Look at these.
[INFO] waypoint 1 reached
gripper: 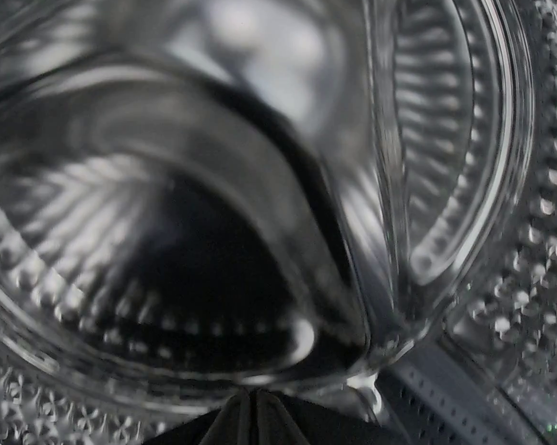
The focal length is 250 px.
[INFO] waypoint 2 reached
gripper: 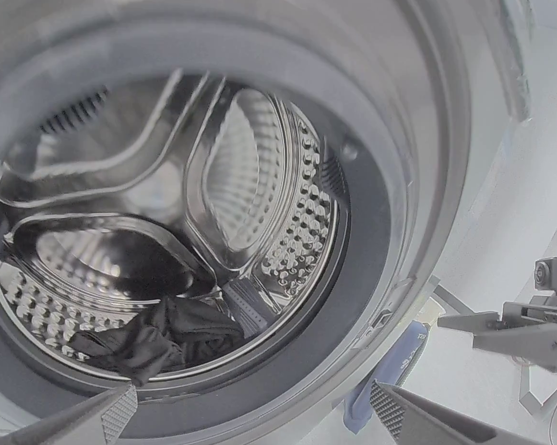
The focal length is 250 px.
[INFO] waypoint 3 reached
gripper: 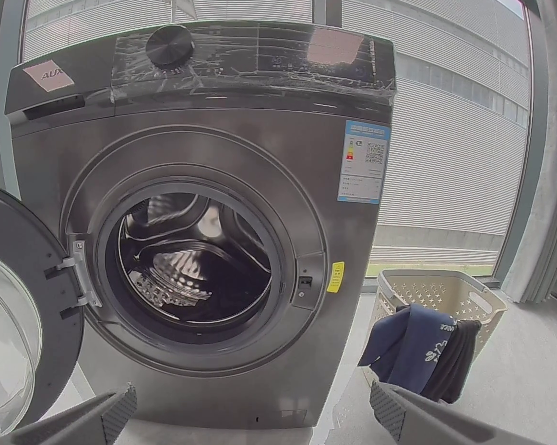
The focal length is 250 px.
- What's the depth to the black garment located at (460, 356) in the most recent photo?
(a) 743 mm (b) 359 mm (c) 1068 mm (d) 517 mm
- d
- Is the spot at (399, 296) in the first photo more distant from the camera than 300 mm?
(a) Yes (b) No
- b
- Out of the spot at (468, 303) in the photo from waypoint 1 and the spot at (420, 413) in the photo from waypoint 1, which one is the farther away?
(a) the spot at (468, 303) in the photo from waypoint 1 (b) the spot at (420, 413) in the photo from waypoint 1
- a
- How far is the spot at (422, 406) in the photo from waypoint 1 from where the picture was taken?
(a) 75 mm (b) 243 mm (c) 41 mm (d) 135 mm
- d
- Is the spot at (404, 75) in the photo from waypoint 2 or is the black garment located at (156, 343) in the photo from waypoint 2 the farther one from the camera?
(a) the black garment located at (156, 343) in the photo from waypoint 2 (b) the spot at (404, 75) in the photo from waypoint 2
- a
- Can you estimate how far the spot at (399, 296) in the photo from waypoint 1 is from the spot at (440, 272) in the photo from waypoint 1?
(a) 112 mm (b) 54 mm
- b
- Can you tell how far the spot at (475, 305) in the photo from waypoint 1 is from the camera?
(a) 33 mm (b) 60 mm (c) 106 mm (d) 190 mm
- d
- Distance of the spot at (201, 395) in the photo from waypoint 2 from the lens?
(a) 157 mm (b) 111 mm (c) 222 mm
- c
